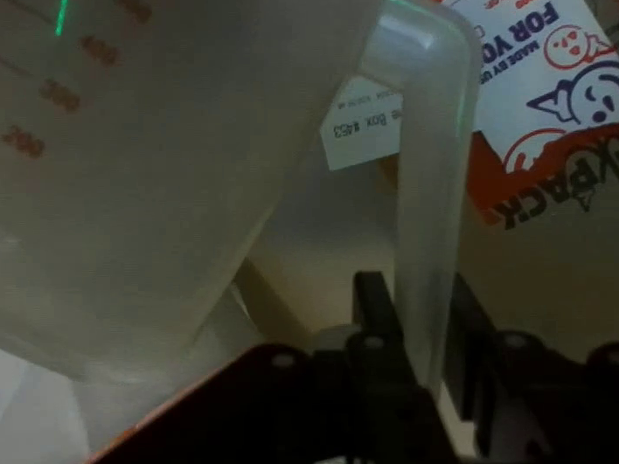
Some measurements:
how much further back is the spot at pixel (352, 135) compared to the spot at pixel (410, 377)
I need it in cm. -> Around 21.8 cm.
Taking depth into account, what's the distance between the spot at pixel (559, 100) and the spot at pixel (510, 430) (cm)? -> Around 24.6 cm.
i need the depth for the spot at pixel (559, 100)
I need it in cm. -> Around 31.9 cm.
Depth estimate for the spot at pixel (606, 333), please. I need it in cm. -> Around 32.8 cm.
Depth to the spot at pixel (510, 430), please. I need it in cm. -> Around 11.3 cm.
